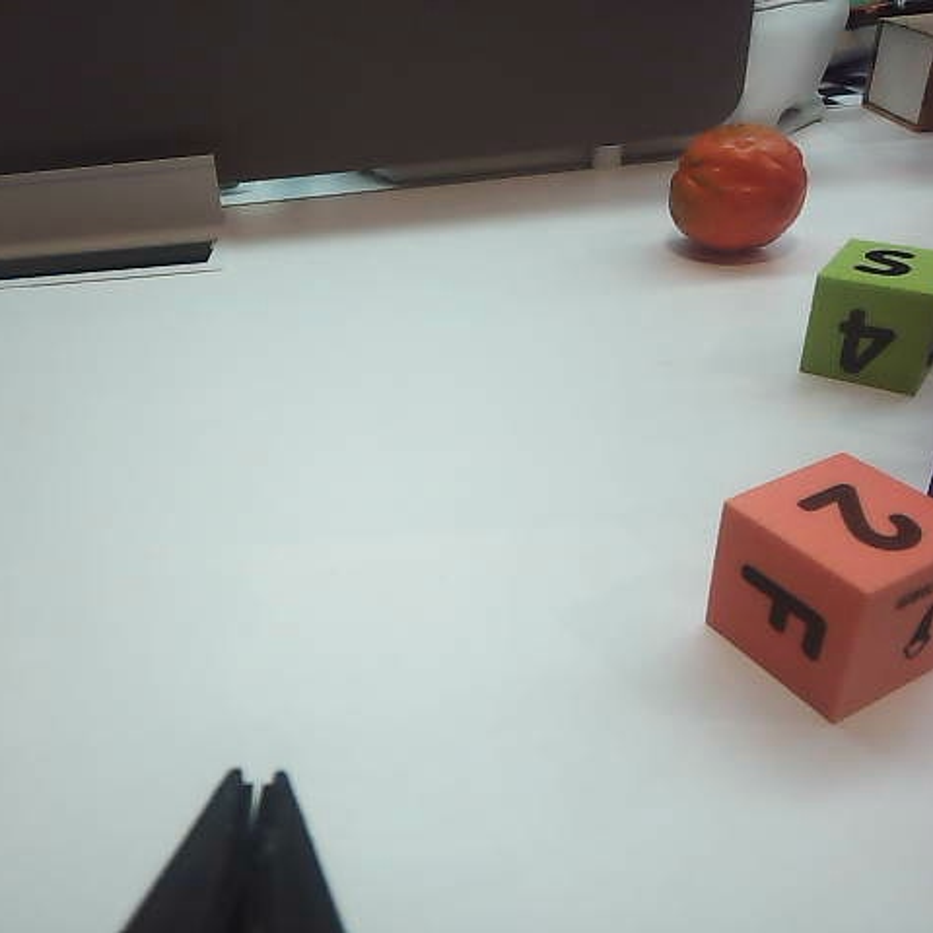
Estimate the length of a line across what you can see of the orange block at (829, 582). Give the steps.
Physical span ≈ 7.9 cm
Endpoints: (829, 459), (829, 718)
Apparent span = 718 − 459 = 259 px
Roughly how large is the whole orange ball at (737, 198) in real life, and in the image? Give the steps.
Physical span ≈ 7.3 cm
Endpoints: (737, 125), (737, 249)
Apparent span = 249 − 125 = 124 px
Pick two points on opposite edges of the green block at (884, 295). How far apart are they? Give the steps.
Physical span ≈ 6.5 cm
Endpoints: (867, 383), (894, 246)
Apparent span = √((894 − 867)² + (383 − 246)²) = 140 px
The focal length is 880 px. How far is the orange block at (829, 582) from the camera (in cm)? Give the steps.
Depth = focal length × physical span ÷ apparent span = 880 × 7.9 ÷ 259 = 26.8 cm
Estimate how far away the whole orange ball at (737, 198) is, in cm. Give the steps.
Depth = focal length × physical span ÷ apparent span = 880 × 7.3 ÷ 124 = 51.8 cm
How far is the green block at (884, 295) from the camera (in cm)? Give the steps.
Depth = focal length × physical span ÷ apparent span = 880 × 6.5 ÷ 140 = 40.9 cm
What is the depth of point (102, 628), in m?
0.330
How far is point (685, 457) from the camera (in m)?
0.381
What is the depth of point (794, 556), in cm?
25.3
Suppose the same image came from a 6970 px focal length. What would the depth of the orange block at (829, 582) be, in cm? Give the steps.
Depth = focal length × physical span ÷ apparent span = 6970 × 7.9 ÷ 259 = 212.6 cm
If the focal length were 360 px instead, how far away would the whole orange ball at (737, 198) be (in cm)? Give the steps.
Depth = focal length × physical span ÷ apparent span = 360 × 7.3 ÷ 124 = 21.2 cm
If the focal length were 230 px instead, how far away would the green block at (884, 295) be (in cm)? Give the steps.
Depth = focal length × physical span ÷ apparent span = 230 × 6.5 ÷ 140 = 10.7 cm
